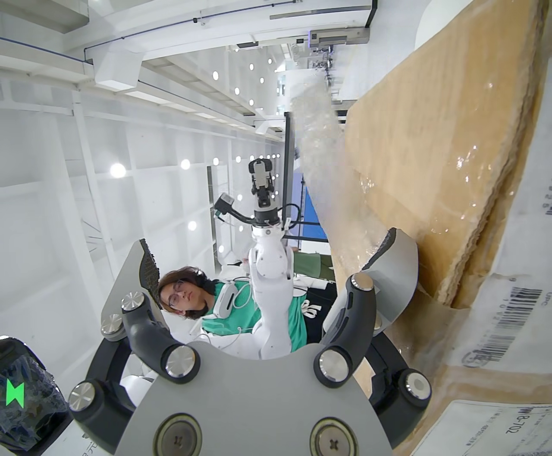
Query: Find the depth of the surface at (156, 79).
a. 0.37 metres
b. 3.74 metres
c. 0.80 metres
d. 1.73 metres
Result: b
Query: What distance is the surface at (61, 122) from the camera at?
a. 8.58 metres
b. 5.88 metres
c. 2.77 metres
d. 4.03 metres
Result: c
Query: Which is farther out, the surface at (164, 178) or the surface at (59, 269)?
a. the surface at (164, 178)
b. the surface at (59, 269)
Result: a
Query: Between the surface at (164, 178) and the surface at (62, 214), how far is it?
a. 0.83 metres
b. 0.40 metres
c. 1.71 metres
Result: c
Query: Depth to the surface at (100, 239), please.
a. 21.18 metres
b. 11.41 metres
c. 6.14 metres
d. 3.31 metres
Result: d
